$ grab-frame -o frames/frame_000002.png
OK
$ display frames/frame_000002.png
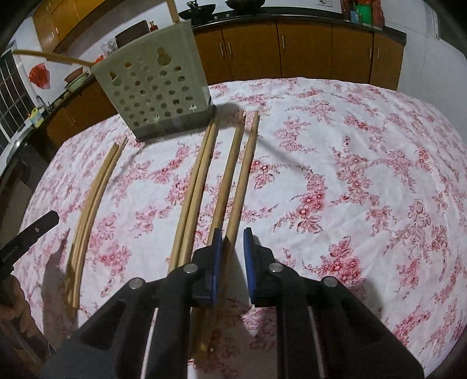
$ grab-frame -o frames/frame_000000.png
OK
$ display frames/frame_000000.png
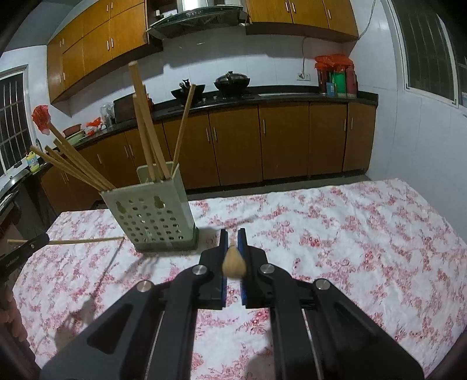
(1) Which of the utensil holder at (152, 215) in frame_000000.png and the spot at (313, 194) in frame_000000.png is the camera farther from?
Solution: the spot at (313, 194) in frame_000000.png
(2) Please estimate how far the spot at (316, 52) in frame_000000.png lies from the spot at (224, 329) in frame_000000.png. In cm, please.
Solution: around 225.8 cm
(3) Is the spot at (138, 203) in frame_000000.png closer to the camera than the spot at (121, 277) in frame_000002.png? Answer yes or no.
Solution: no
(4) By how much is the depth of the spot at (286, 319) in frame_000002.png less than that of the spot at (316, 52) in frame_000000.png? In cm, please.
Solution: 132.1 cm
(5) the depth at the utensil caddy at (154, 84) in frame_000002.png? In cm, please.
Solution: around 17.3 cm
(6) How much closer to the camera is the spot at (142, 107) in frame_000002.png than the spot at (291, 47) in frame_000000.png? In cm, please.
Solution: 117.4 cm
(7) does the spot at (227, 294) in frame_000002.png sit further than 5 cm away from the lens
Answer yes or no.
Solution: yes
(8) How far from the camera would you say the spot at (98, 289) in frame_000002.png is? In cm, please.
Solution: around 12.1 cm
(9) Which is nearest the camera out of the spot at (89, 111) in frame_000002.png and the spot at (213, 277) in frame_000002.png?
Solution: the spot at (213, 277) in frame_000002.png
